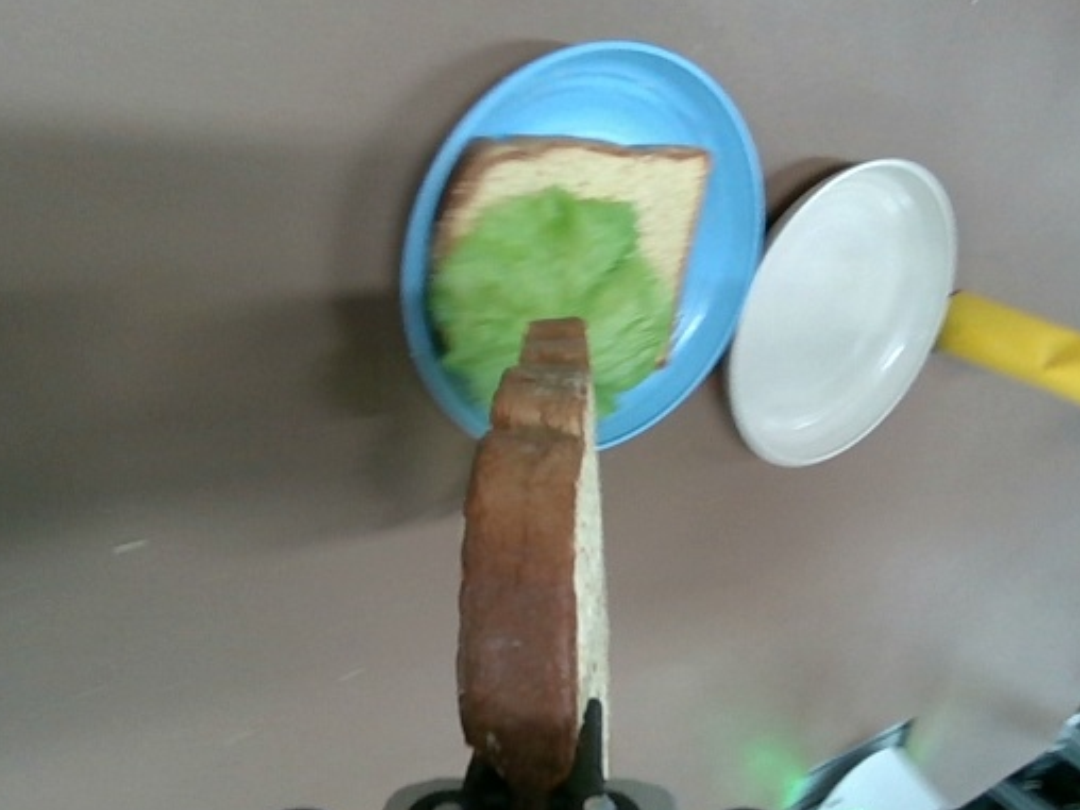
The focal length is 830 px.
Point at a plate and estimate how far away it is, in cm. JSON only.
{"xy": [845, 317], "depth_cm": 55.1}
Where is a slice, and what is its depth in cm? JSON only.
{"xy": [532, 594], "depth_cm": 12.3}
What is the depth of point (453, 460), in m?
0.42
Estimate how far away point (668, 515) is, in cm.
54.2
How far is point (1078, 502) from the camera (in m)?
0.97
